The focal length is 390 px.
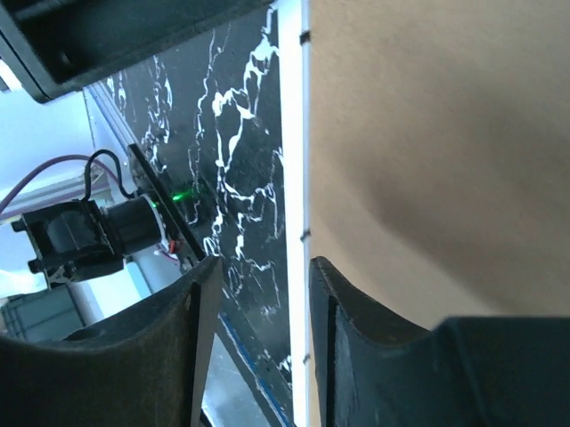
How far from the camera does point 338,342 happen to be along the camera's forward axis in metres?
0.07

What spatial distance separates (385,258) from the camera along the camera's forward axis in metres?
0.17

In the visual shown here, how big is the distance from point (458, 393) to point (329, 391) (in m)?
0.06

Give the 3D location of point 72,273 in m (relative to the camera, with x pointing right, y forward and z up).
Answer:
(-0.219, 0.394, -0.062)

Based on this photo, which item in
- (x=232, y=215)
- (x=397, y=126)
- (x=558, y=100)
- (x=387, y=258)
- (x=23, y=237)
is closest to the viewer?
(x=558, y=100)

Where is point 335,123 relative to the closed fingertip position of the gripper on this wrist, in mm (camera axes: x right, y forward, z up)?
(30, 13, 57)

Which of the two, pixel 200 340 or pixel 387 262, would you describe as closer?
pixel 200 340

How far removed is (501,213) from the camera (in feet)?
0.38

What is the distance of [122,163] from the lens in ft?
1.88

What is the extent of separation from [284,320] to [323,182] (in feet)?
0.51

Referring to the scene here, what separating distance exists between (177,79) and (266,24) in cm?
13.6

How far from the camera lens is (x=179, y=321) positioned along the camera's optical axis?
0.279 ft

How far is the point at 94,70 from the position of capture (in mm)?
127

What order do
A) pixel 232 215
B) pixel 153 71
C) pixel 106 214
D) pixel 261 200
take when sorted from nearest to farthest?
pixel 261 200 → pixel 232 215 → pixel 153 71 → pixel 106 214

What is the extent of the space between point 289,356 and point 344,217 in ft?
0.60

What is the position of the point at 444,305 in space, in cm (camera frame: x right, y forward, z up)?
(6.2, 14.9, -3.6)

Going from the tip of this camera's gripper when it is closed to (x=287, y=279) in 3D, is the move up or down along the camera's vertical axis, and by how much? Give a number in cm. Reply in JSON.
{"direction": "down", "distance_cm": 2.8}

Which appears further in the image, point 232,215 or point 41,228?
point 41,228

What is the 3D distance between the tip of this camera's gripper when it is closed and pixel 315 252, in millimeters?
67

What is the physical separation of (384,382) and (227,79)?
0.22m

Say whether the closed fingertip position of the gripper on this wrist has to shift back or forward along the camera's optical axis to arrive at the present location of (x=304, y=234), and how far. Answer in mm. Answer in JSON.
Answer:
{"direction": "forward", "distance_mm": 63}

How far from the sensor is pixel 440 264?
0.14m

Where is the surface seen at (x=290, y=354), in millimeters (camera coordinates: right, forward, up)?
(5, 318, -117)

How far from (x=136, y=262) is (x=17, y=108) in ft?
1.23

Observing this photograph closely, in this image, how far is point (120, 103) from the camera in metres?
0.47

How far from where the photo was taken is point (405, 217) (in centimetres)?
14.9

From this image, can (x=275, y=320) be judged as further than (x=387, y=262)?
Yes
